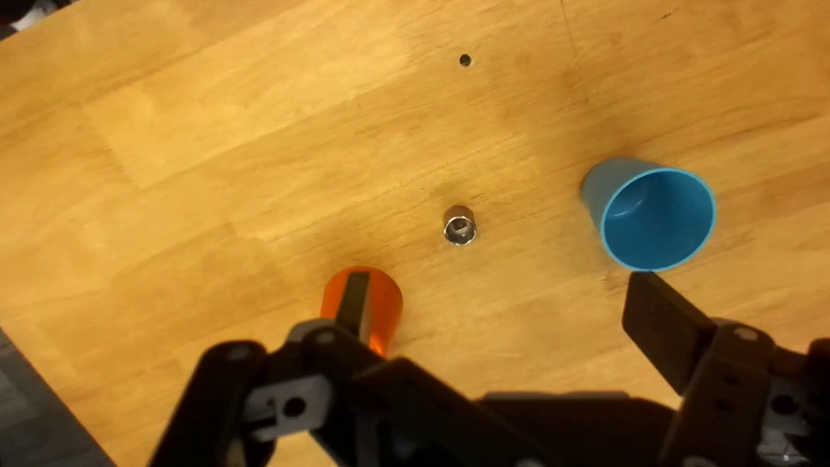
To reach the cup, which way would the small hollow shiny metal cylinder need to slide across the image, right or left?

Right.

Assess: is the small hollow shiny metal cylinder narrow enough for a finger spread of 50mm? Return a boolean.

True

